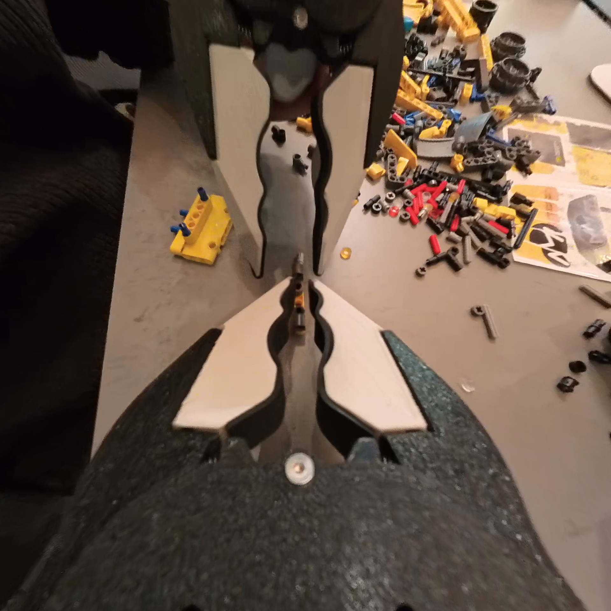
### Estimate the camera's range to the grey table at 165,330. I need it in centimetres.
16.7 centimetres

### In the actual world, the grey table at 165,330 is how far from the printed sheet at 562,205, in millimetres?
331 millimetres

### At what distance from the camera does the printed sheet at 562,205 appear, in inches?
8.6 inches

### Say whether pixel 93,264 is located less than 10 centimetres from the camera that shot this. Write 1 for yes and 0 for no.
0

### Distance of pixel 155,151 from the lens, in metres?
0.226 metres

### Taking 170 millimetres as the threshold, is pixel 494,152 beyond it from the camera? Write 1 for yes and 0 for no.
1

